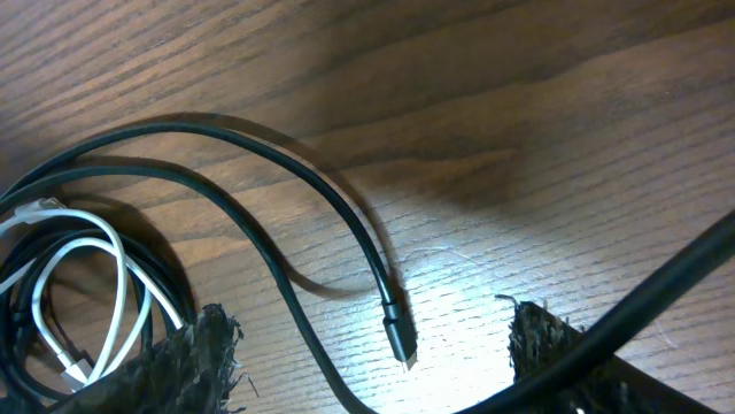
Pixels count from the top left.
the small plug near (x=396, y=322) L/R of the gripper: Right
fingertip advance needed to reach the small plug near (x=396, y=322): 1.5 inches
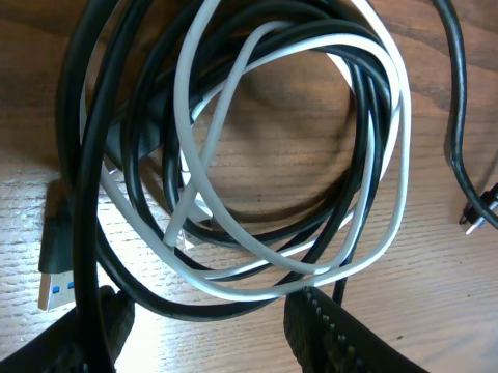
the small plug near (x=471, y=221) L/R of the gripper: Right
fingertip advance needed to reach the small plug near (x=471, y=221): 3.7 inches
